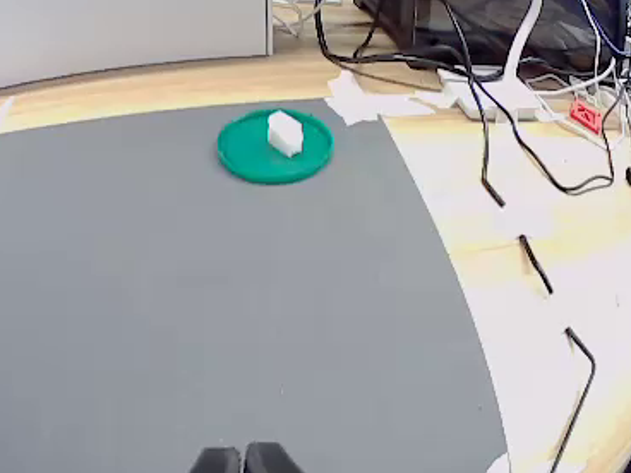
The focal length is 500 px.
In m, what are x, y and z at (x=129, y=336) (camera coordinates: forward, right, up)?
(0.241, -0.097, -0.056)

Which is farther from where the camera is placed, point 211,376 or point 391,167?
point 391,167

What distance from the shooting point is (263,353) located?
0.793 ft

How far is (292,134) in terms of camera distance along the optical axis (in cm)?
35.5

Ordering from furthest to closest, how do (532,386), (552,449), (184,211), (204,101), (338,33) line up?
(338,33)
(204,101)
(184,211)
(532,386)
(552,449)

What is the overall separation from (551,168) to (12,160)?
0.47m

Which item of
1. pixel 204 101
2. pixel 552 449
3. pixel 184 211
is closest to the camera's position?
pixel 552 449

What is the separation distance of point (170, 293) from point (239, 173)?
0.352 ft

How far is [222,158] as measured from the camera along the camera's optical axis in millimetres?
347

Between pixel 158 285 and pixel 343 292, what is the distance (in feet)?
0.34

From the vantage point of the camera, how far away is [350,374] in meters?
0.23

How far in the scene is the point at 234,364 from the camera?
0.774 ft

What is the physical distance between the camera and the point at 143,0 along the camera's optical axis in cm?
39.6

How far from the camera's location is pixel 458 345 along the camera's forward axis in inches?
9.76

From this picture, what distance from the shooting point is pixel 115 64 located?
443 mm

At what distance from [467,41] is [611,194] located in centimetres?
24.5

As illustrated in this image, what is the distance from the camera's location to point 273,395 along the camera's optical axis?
22.5 centimetres

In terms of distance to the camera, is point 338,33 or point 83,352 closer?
point 83,352

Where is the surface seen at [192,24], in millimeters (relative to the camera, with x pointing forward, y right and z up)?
(428, -115, 206)

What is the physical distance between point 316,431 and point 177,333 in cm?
9.3

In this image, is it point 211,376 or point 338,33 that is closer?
point 211,376

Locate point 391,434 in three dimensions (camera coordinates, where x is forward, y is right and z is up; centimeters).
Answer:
(21.0, 4.2, -9.8)

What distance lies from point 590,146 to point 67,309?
0.49m
